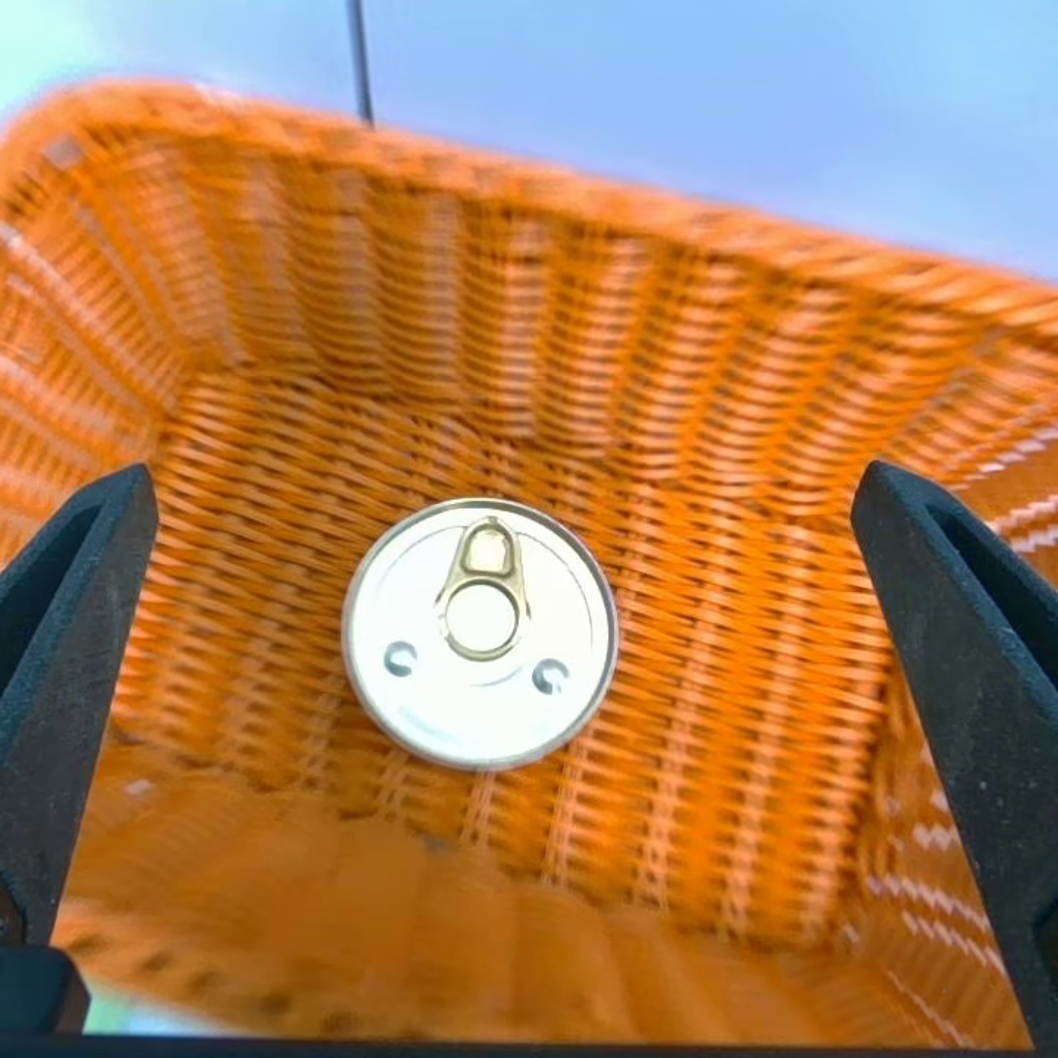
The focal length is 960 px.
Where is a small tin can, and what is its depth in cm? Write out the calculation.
Location: (479, 634)
Edge pixels: (343, 634), (617, 634)
Apparent size = 617 - 343 = 274 px
True size: about 6.9 cm
Depth = focal length * true size / apparent size = 960 * 6.9 / 274 = 24.2 cm
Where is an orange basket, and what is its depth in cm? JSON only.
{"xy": [335, 313], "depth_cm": 28.3}
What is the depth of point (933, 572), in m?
0.10
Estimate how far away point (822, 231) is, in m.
0.23
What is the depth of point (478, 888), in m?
0.24
